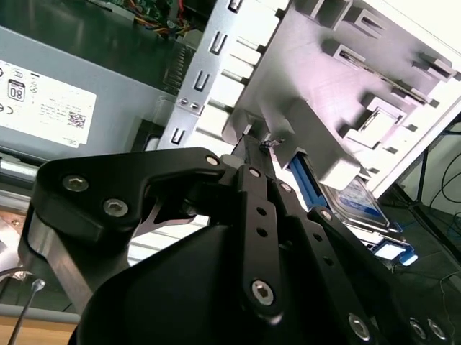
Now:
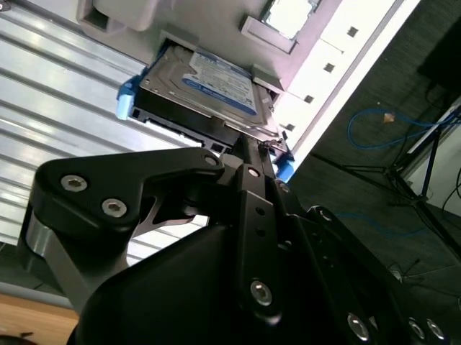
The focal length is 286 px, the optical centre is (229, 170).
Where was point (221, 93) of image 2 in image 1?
[357, 202]
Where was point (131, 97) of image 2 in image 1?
hidden
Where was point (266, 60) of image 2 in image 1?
[353, 151]
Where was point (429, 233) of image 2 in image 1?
[417, 226]
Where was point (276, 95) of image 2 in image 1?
[366, 180]
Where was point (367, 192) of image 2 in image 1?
hidden
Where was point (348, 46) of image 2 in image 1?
[410, 137]
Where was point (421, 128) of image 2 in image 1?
hidden
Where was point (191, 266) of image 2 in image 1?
on the gripper
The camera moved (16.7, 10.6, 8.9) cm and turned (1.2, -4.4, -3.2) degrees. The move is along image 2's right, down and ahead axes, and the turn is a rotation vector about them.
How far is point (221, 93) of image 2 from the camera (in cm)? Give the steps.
Match in image 1: (357, 202)
Lens distortion: small
With the camera's turn undone = (357, 202) rotated by (-1.2, 4.4, 3.2) degrees = (382, 217)
Shift in x = 382 − 221 = 161 px
Pixels from centre = 382 − 229 = 153 px
Depth = (focal length × move right − pixels from centre × move ahead) ÷ shift = (286 × 16.7 − 153 × 8.9) ÷ 161 = (4776.2 − 1361.7) ÷ 161 = 3414.5 ÷ 161 = 21.2 cm
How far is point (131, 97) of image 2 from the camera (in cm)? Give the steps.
Match in image 1: hidden, so can't triangulate
Depth ≈ 15.7 cm
